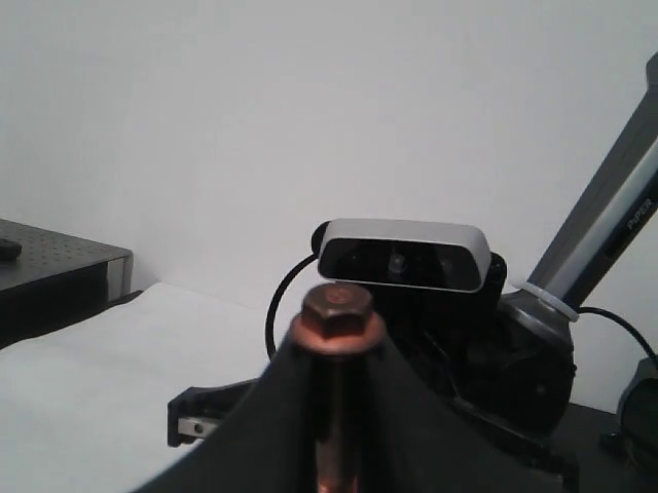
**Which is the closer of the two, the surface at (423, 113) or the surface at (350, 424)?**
The surface at (423, 113) and the surface at (350, 424) differ in depth, and the closer of them is the surface at (350, 424).

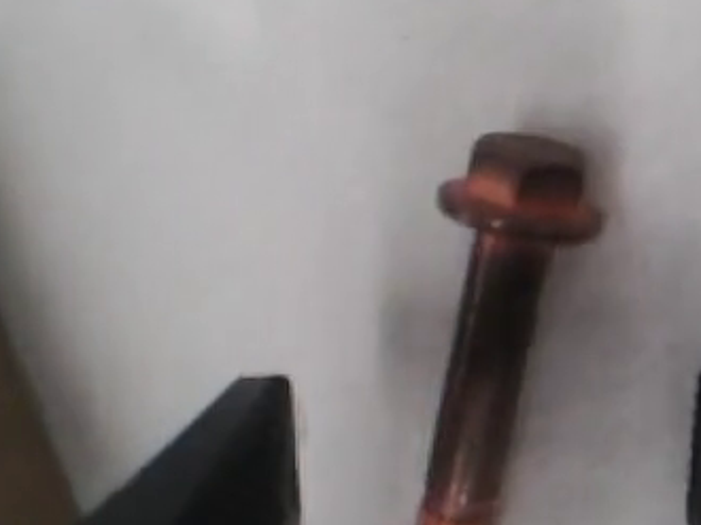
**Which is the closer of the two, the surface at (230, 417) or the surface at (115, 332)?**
The surface at (230, 417) and the surface at (115, 332) differ in depth, and the closer of them is the surface at (230, 417).

